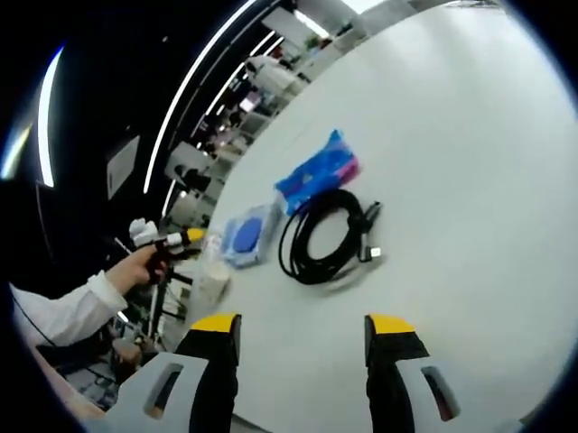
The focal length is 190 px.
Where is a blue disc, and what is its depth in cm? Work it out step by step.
Position in the image: (247, 234)
Endpoints: (240, 252), (254, 217)
Span in pixels = sqrt((254 - 240)^2 + (252 - 217)^2) = 38 px
Real span: about 7.6 cm
Distance from the camera = focal length * real span / span in pixels = 190 * 7.6 / 38 = 38.0 cm
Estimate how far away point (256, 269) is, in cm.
30.6
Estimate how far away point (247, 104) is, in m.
2.80
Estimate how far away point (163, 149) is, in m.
4.09
